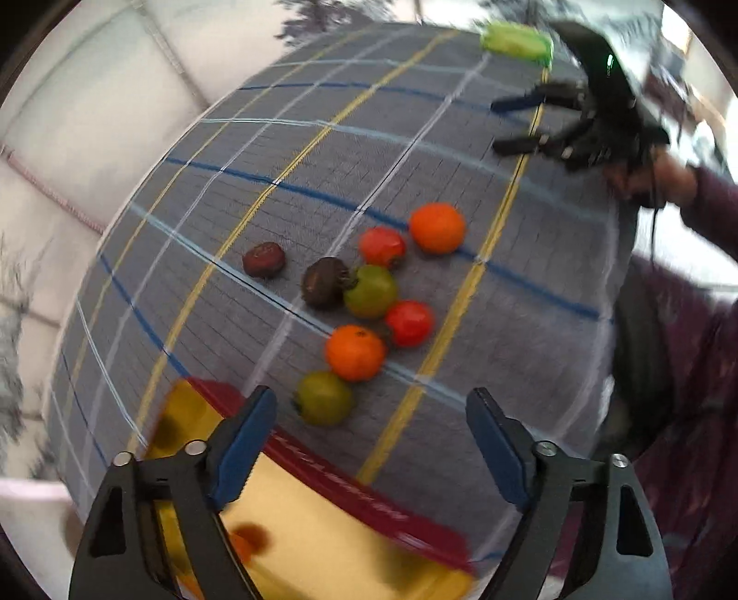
(1) Does pixel 372,461 sit beyond the 10 cm mark from the camera? Yes or no?
Solution: yes
(2) What depth would a depth sensor at the camera report for pixel 449,161?
Solution: It's 23.7 cm away.
(3) So how far away from us is pixel 547,120 in this picture?
Solution: Its depth is about 24.4 cm.
